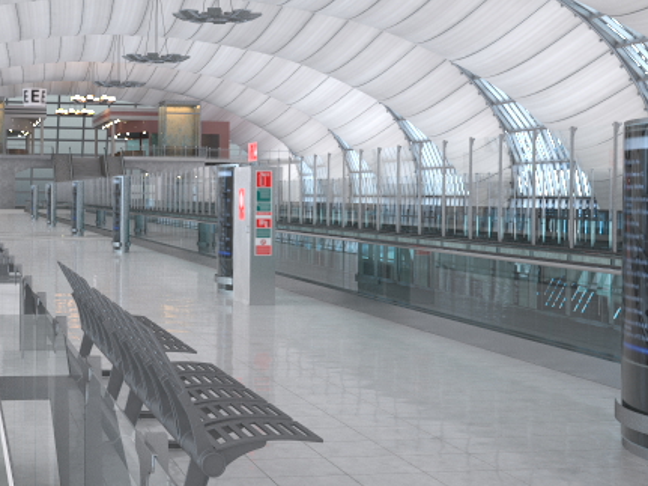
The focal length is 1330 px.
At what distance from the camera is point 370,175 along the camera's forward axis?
21.7 meters

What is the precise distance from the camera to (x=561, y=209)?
14966 millimetres

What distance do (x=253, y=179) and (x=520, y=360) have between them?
6291 mm

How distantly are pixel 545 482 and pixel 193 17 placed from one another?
52.8 meters

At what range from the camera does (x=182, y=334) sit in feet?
44.7

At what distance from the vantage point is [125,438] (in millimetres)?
2238

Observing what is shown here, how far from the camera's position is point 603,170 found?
46.0ft

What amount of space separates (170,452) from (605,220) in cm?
768

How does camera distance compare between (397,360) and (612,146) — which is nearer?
(397,360)

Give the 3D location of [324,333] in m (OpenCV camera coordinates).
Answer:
(-0.01, 0.94, 14.02)

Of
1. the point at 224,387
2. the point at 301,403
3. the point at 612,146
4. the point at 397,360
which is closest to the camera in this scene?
the point at 224,387

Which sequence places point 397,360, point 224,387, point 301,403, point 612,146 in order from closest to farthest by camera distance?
point 224,387, point 301,403, point 397,360, point 612,146

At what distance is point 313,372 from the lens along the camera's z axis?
35.8ft

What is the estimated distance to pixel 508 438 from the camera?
812 centimetres

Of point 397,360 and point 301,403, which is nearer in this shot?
point 301,403

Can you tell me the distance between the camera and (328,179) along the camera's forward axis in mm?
24004

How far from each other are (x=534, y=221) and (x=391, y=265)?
1714 mm

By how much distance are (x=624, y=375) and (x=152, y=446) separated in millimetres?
6201

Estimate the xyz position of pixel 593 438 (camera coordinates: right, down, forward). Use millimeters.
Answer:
(1594, 1161, 8180)

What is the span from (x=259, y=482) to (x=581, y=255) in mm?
7826

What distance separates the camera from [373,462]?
728cm

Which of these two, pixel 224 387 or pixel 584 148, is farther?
pixel 584 148

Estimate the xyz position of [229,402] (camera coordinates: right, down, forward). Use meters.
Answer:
(-0.45, 0.74, 6.25)
